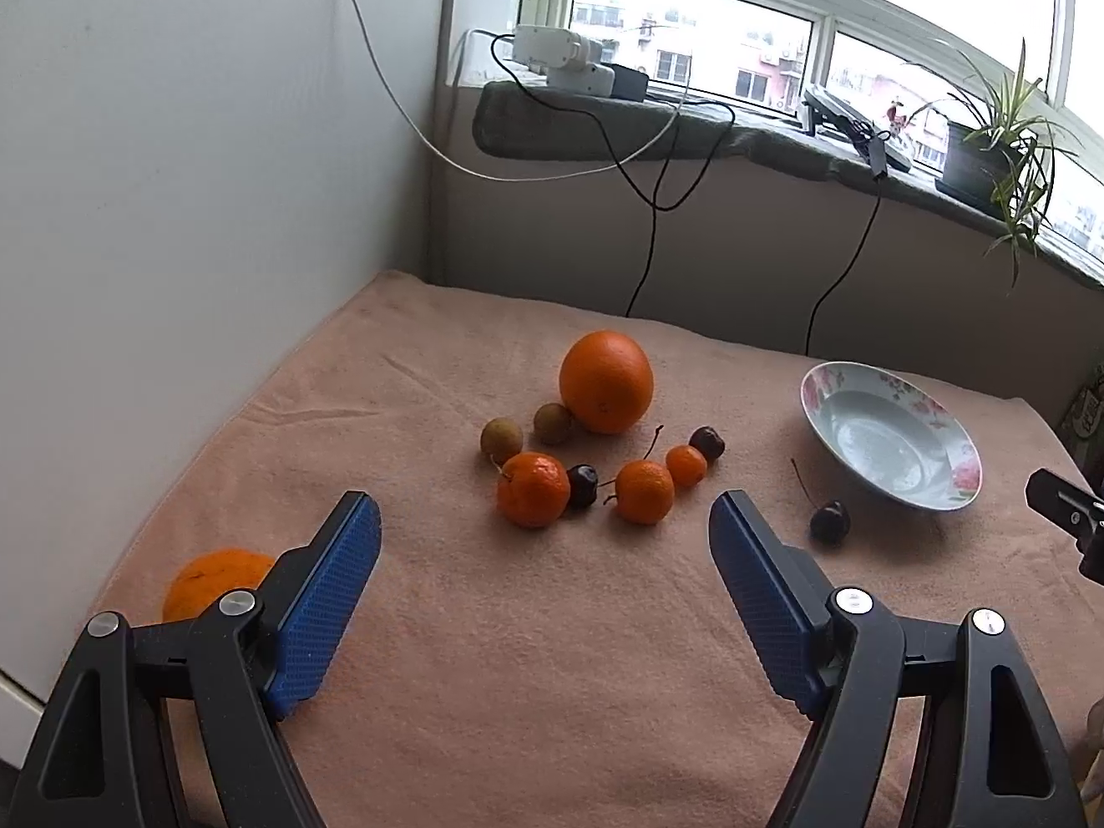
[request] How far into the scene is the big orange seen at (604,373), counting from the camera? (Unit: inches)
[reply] It's roughly 12.8 inches from the lens.
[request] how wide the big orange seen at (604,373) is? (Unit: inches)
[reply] Around 2.5 inches across.
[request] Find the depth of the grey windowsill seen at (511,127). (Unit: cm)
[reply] About 54.0 centimetres from the camera.
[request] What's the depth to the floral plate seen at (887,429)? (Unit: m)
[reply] 0.374 metres or so.
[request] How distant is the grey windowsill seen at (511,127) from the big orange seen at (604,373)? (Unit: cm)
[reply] About 35.6 centimetres apart.
